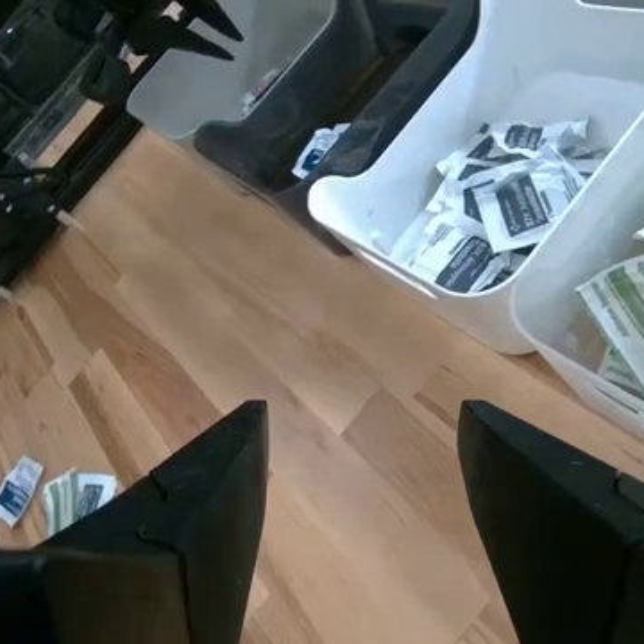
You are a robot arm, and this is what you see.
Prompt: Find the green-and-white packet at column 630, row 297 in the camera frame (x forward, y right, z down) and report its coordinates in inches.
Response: 9.7, 5.3, -0.4

